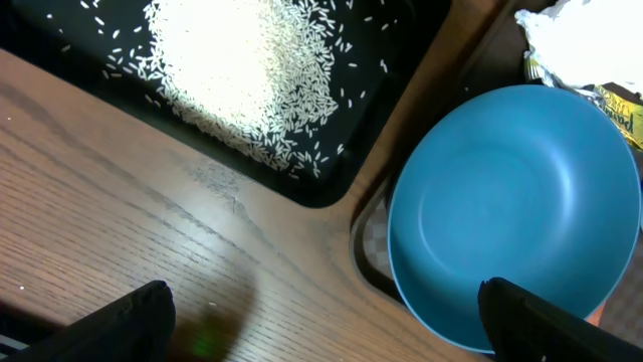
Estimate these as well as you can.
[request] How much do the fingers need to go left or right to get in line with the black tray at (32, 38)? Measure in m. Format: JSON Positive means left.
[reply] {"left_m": 0.199}
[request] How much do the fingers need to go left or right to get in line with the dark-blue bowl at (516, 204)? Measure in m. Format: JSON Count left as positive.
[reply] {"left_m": -0.170}
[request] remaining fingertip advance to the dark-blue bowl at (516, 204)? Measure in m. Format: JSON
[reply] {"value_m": 0.177}
